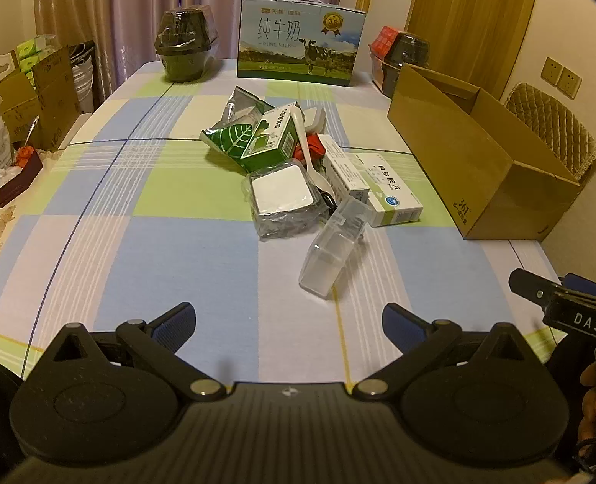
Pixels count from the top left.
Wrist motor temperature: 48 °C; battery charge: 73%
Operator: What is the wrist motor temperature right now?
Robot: 48 °C
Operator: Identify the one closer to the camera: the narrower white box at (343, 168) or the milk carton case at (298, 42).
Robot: The narrower white box is nearer.
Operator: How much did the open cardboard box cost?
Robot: Can't tell from the photo.
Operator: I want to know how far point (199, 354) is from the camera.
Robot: Roughly 20.1 centimetres from the viewpoint.
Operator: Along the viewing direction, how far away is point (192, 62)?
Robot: 48.8 centimetres or so.
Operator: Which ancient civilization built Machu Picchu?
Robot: The Inca
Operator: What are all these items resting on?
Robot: They are on a table covered with a plaid cloth in pastel colours.
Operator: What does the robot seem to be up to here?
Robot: It seems to be about to sort or pack the pile of small items, perhaps into the open box, though nothing is being held yet.
